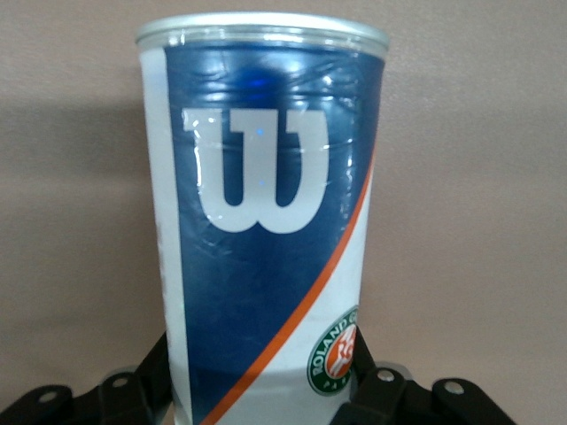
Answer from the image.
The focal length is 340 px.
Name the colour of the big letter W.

White

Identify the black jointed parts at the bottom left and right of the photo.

They are the fingers of a gripper.

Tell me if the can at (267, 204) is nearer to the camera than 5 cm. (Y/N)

N

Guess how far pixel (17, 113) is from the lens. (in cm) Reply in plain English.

The distance between the lens and pixel (17, 113) is 14.4 cm.

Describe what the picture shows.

A blue and white Wilson container with an orange stripe and a Roland Garros logo stands between two black gripper fingers in front of a plain beige-brown background.

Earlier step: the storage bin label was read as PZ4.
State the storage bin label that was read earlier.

PZ4

